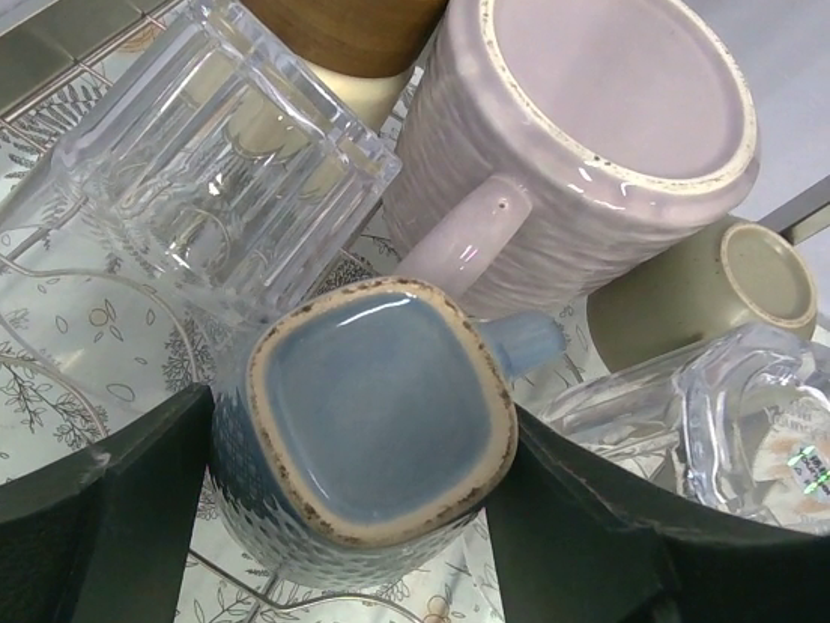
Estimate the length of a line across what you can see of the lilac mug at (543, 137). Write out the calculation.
True size ~ 9.6 cm
Opposite edges: (417, 90), (729, 208)
Size in pixels = sqrt((729 - 417)**2 + (208 - 90)**2) = 334 px
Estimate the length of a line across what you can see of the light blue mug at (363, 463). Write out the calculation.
True size ~ 6.3 cm
Opposite edges: (330, 587), (413, 280)
Size in pixels = sqrt((413 - 330)**2 + (587 - 280)**2) = 318 px
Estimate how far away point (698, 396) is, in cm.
12.3
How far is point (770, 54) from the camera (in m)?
0.296
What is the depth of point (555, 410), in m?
0.173
